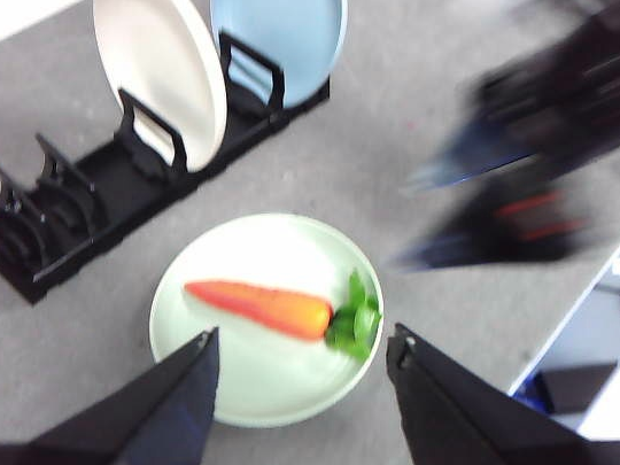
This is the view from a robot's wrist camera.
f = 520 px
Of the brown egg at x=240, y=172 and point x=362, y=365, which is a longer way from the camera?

Not in frame.

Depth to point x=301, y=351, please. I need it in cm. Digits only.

45.1

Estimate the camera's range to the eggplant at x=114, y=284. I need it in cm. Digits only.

Can't see any eggplant.

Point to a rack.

x=68, y=225

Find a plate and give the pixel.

x=253, y=374

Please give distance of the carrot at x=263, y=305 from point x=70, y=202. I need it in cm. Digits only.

23.6

